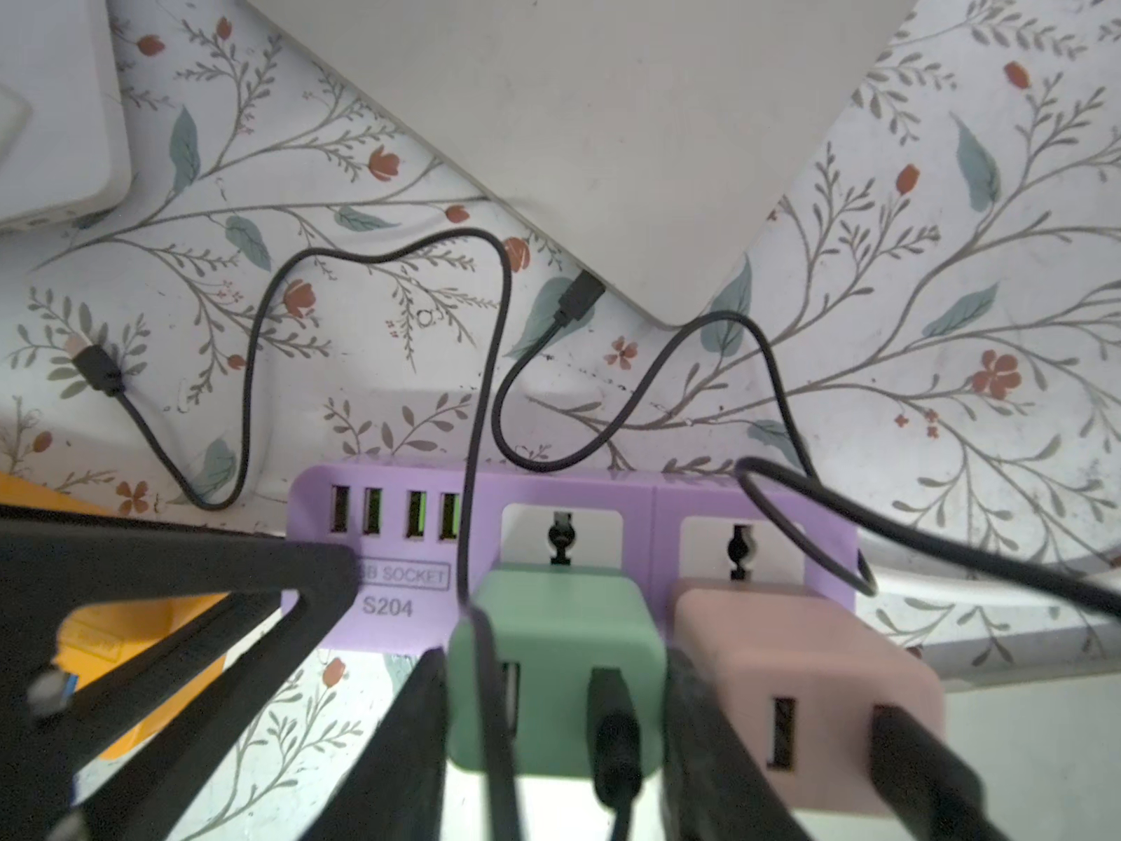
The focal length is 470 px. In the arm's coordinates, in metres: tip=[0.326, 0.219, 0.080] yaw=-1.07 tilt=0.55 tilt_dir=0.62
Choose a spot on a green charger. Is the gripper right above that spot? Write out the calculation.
Green charger: pixel (562, 635)
Spot straight below the gripper: (556, 680)
Offset right in the picture ≈ 0.001 m
Offset up in the picture ≈ 0.010 m
Picture right, in the arm's axes = (cos(yaw), sin(yaw)) = (cos(-1.07), sin(-1.07)) = (0.480, -0.877)
Picture up, in the arm's axes = (-sin(yaw), cos(yaw)) = (0.877, 0.480)
Move = offset right × picture right + offset up × picture up = 0.001 × (0.480, -0.877) + 0.010 × (0.877, 0.480) = (0.009, 0.004) m
New position = tip + move = (0.326, 0.219) + (0.009, 0.004) = (0.335, 0.223) m
Distance to move = √(0.009² + 0.004²) = 0.010 m
Lined up (within 0.02 m)? 0.010 < 0.02, so yes
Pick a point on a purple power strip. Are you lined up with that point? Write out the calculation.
Purple power strip: pixel (403, 614)
Spot straight below the gripper: (556, 680)
Offset right in the picture ≈ -0.045 m
Offset up in the picture ≈ 0.001 m
Picture right, in the arm's axes = (cos(yaw), sin(yaw)) = (cos(-1.07), sin(-1.07)) = (0.480, -0.877)
Picture up, in the arm's axes = (-sin(yaw), cos(yaw)) = (0.877, 0.480)
Move = offset right × picture right + offset up × picture up = -0.045 × (0.480, -0.877) + 0.001 × (0.877, 0.480) = (-0.021, 0.040) m
New position = tip + move = (0.326, 0.219) + (-0.021, 0.040) = (0.305, 0.259) m
Distance to move = √((-0.021)² + 0.040²) = 0.045 m
Lined up (within 0.02 m)? 0.045 ≥ 0.02, so no
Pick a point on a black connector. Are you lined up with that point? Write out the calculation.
Black connector: pixel (94, 363)
Spot straight below the gripper: (556, 680)
Offset right in the picture ≈ -0.167 m
Offset up in the picture ≈ 0.070 m
Picture right, in the arm's axes = (cos(yaw), sin(yaw)) = (cos(-1.07), sin(-1.07)) = (0.480, -0.877)
Picture up, in the arm's axes = (-sin(yaw), cos(yaw)) = (0.877, 0.480)
Move = offset right × picture right + offset up × picture up = -0.167 × (0.480, -0.877) + 0.070 × (0.877, 0.480) = (-0.019, 0.180) m
New position = tip + move = (0.326, 0.219) + (-0.019, 0.180) = (0.307, 0.399) m
Distance to move = √((-0.019)² + 0.180²) = 0.181 m
Lined up (within 0.02 m)? 0.181 ≥ 0.02, so no
